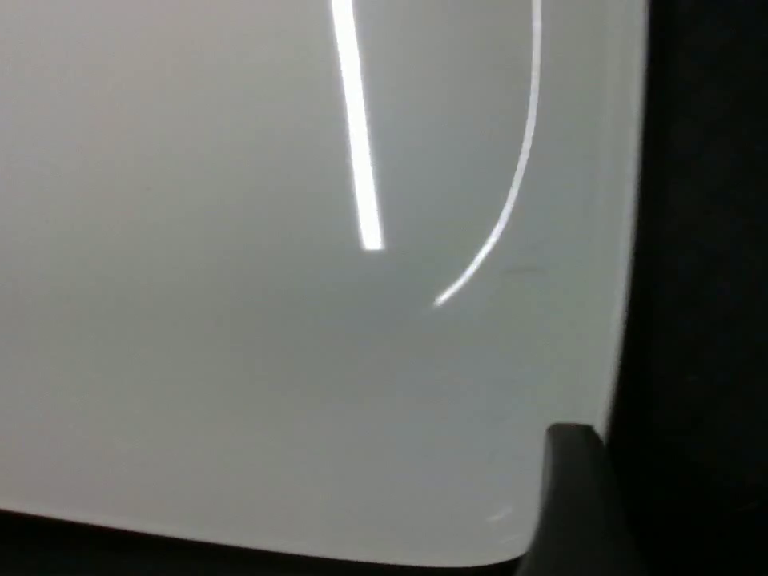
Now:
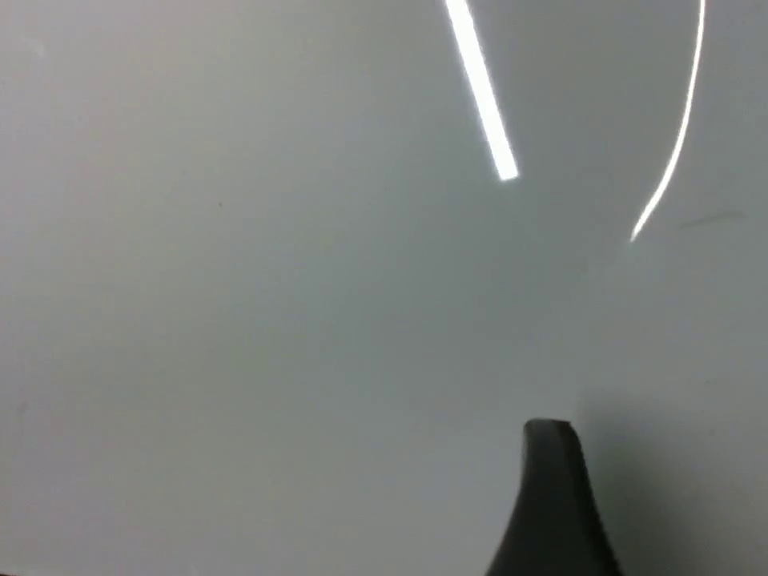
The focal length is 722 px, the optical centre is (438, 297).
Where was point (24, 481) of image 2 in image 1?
out of view
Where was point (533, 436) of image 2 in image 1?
on the gripper
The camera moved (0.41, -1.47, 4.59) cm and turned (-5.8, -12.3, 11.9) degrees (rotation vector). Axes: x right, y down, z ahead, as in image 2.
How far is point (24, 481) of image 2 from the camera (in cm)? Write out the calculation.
Match in image 1: out of view, so can't triangulate
Estimated depth ≈ 20.1 cm
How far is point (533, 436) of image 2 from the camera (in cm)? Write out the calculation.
Match in image 1: it moves with the camera, so can't triangulate
Estimated depth ≈ 10.9 cm
